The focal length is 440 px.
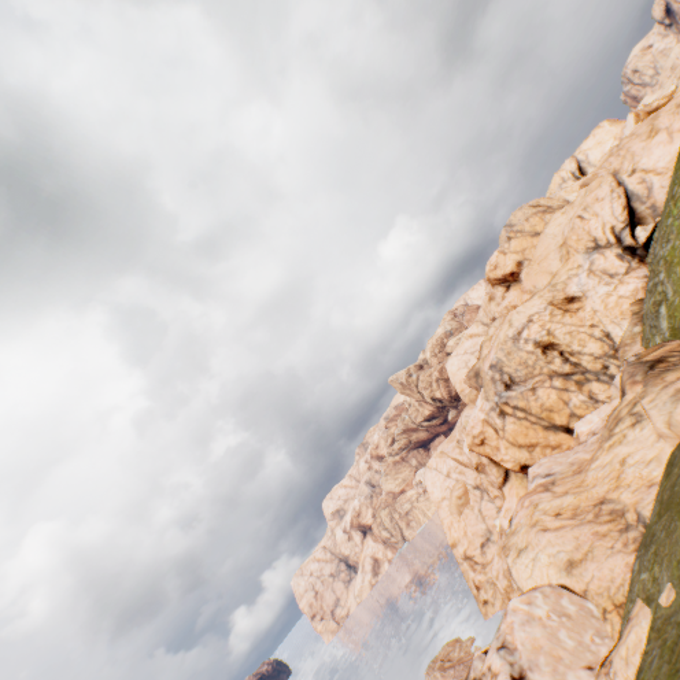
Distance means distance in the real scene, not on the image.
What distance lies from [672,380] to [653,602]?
1394 cm

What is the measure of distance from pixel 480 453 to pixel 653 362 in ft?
100

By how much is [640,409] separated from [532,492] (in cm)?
945

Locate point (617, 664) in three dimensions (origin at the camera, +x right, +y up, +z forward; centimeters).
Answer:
(1125, -1301, 1762)

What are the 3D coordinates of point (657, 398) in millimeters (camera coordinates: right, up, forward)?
(19132, -3481, 26243)

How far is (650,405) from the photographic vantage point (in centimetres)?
2645

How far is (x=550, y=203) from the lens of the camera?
234ft

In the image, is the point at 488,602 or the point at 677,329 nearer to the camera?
the point at 677,329

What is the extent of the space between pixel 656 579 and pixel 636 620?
190 centimetres

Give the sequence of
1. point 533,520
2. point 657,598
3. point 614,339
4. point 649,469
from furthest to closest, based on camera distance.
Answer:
point 614,339 → point 533,520 → point 649,469 → point 657,598

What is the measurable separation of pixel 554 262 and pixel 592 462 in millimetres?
33239

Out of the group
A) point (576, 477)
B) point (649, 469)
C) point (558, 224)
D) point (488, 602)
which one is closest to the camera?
point (649, 469)

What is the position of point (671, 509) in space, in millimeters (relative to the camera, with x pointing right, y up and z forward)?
(14878, -7547, 19570)

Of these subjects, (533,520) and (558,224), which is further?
(558,224)

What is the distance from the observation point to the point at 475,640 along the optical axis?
2493 inches

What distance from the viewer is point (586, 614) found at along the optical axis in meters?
22.1

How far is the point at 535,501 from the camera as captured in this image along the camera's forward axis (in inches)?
1212

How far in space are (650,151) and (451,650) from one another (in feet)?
232

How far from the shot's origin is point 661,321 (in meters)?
34.6

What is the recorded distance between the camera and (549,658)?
20.2 metres

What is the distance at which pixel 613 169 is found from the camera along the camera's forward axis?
158 ft

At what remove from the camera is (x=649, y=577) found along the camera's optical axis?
63.2 feet
